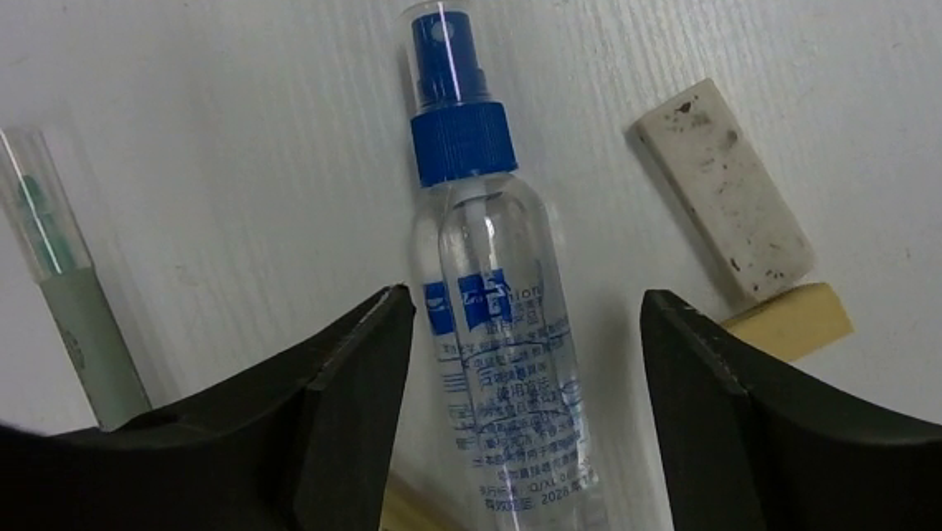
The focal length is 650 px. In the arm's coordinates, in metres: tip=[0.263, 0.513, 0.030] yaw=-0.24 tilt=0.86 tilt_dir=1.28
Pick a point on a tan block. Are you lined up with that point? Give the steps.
Tan block: pixel (790, 318)
Going straight down, the gripper lands at: (523, 301)
Offset right in the image ≈ 0.062 m
Offset up in the image ≈ -0.004 m
Image right, in the arm's axes = (cos(yaw), sin(yaw)) = (cos(-0.24), sin(-0.24)) = (0.971, -0.238)
Image up, in the arm's axes = (-sin(yaw), cos(yaw)) = (0.238, 0.971)
Move = offset right * image right + offset up * image up = 0.062 * (0.971, -0.238) + (-0.004) * (0.238, 0.971) = (0.059, -0.019) m
New position = tip + move = (0.263, 0.513) + (0.059, -0.019) = (0.322, 0.494) m
Length of the move = sqrt(0.059^2 + (-0.019)^2) = 0.062 m
Lined up (within 0.02 m)? 0.062 >= 0.02, so no
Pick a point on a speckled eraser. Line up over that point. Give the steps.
Speckled eraser: pixel (719, 189)
Going straight down, the gripper lands at: (523, 301)
Offset right in the image ≈ 0.047 m
Offset up in the image ≈ 0.026 m
Image right, in the arm's axes = (cos(yaw), sin(yaw)) = (cos(-0.24), sin(-0.24)) = (0.971, -0.238)
Image up, in the arm's axes = (-sin(yaw), cos(yaw)) = (0.238, 0.971)
Move = offset right * image right + offset up * image up = 0.047 * (0.971, -0.238) + 0.026 * (0.238, 0.971) = (0.052, 0.014) m
New position = tip + move = (0.263, 0.513) + (0.052, 0.014) = (0.315, 0.527) m
Length of the move = sqrt(0.052^2 + 0.014^2) = 0.054 m
Lined up before the move (within 0.02 m)? 0.054 >= 0.02, so no
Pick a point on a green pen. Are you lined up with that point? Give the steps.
Green pen: pixel (75, 298)
Going straight down, the gripper lands at: (523, 301)
Offset right in the image ≈ -0.112 m
Offset up in the image ≈ -0.001 m
Image right, in the arm's axes = (cos(yaw), sin(yaw)) = (cos(-0.24), sin(-0.24)) = (0.971, -0.238)
Image up, in the arm's axes = (-sin(yaw), cos(yaw)) = (0.238, 0.971)
Move = offset right * image right + offset up * image up = -0.112 * (0.971, -0.238) + (-0.001) * (0.238, 0.971) = (-0.109, 0.026) m
New position = tip + move = (0.263, 0.513) + (-0.109, 0.026) = (0.154, 0.539) m
Length of the move = sqrt((-0.109)^2 + 0.026^2) = 0.112 m
Lined up (within 0.02 m)? 0.112 >= 0.02, so no
